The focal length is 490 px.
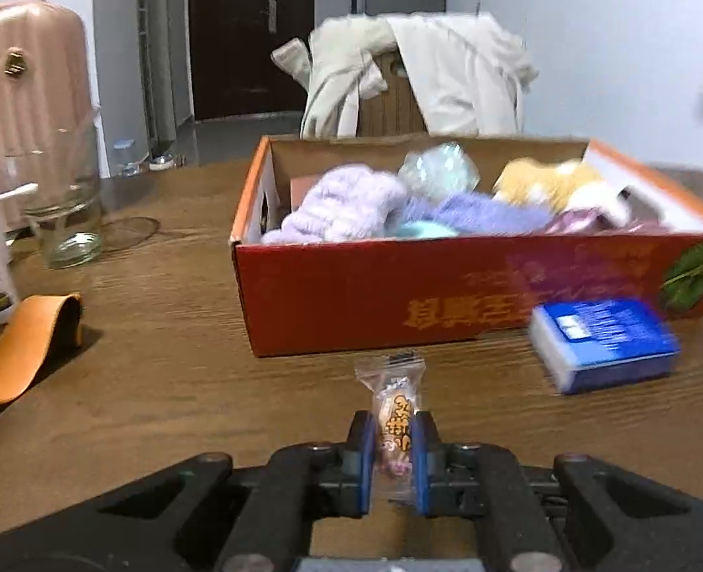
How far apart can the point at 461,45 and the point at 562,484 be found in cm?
112.0

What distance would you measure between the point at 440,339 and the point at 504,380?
45 millimetres

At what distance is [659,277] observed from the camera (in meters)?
0.268

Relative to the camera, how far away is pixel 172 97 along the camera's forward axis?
376.2cm

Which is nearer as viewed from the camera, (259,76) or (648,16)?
(648,16)

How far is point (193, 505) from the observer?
0.253 feet

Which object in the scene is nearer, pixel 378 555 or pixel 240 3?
pixel 378 555

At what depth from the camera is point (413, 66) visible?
1.030m

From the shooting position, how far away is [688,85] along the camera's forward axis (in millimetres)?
886

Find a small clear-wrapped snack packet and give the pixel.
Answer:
[393, 424]

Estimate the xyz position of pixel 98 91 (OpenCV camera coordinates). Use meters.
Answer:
(-1.378, -1.044, 2.251)

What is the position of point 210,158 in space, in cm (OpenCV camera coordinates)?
(-99.5, -89.2, 328.7)

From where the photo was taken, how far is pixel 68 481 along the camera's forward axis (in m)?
0.192

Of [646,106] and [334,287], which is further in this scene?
[646,106]

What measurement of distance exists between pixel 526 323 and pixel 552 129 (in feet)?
5.178

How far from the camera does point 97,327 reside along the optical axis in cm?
29.8

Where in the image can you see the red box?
(397, 298)

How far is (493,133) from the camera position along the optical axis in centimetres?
104.4

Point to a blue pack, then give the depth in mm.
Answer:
[606, 341], 236 mm

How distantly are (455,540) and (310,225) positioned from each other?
0.619ft
